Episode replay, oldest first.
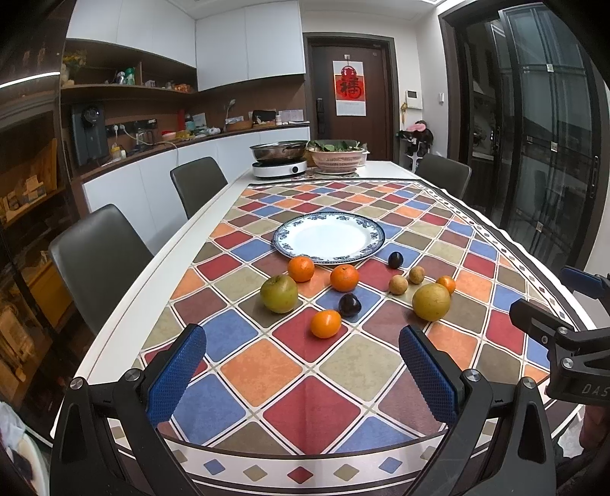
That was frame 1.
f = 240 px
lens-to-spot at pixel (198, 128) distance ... 1976 mm
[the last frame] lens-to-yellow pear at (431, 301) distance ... 241 mm
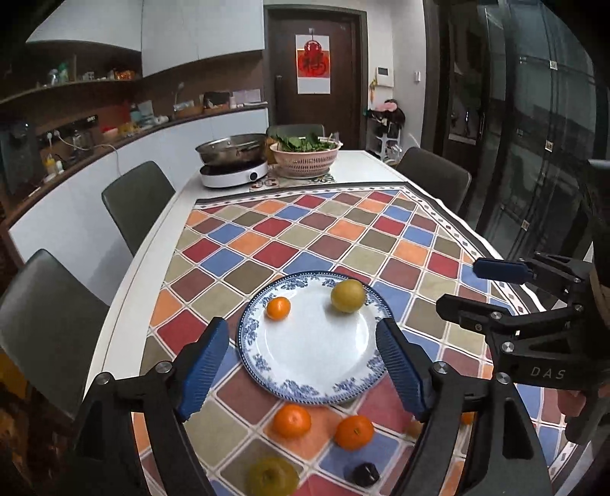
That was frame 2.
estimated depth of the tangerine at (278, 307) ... 318 mm
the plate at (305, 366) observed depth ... 272 mm
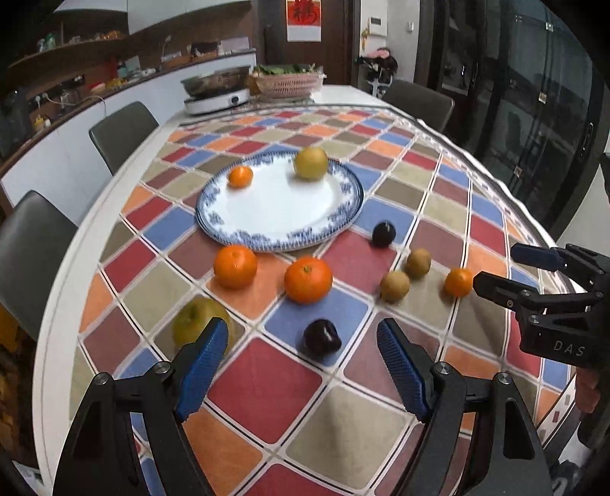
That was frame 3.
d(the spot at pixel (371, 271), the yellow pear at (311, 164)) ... 165 mm
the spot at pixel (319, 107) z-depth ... 619 mm
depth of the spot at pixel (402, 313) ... 193 mm
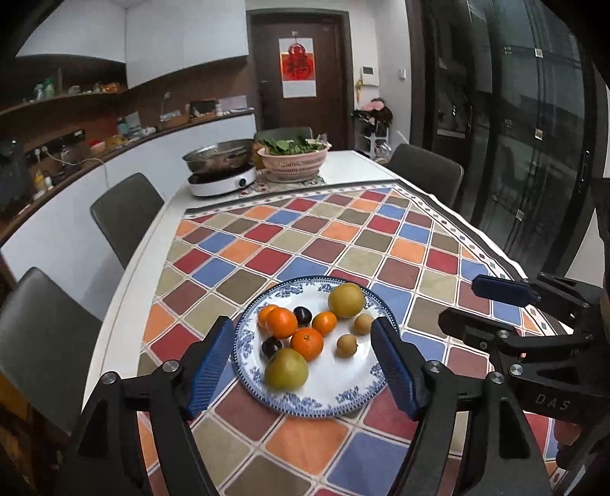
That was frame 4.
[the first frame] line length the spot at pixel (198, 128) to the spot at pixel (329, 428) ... 2590 mm
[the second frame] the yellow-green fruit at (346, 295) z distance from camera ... 312 mm
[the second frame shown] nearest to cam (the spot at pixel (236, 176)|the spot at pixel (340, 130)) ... the spot at pixel (236, 176)
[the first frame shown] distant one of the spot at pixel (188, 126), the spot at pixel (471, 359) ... the spot at pixel (188, 126)
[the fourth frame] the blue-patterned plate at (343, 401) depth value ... 217 mm
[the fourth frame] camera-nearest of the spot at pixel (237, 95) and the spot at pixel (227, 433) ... the spot at pixel (227, 433)
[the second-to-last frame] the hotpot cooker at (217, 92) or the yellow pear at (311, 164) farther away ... the hotpot cooker
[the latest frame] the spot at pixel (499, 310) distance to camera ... 291 mm
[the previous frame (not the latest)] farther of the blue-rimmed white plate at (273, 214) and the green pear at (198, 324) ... the blue-rimmed white plate
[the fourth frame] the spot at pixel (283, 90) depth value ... 1821 mm
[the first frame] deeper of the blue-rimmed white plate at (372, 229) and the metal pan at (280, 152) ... the metal pan
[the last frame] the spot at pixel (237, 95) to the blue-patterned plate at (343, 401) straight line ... 2188 mm
